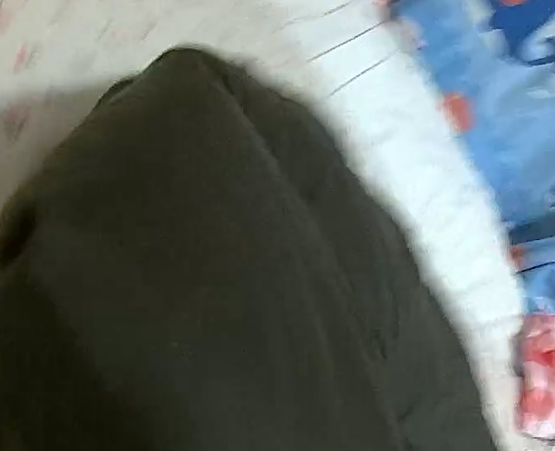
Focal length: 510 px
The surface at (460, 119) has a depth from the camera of 41 inches.
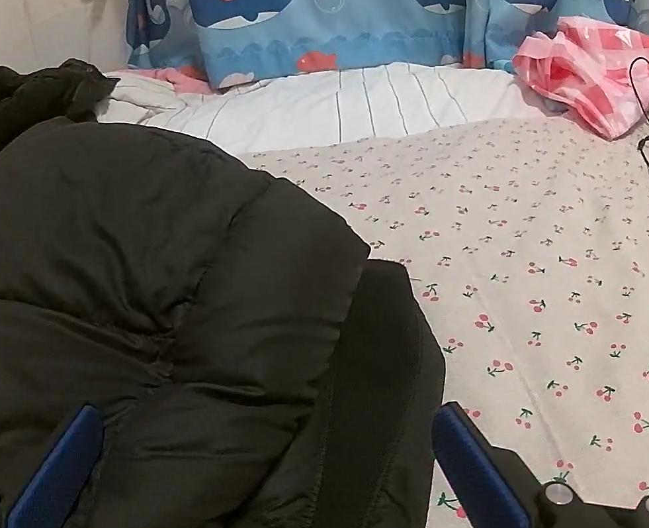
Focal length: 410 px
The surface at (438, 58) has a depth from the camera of 37 inches.
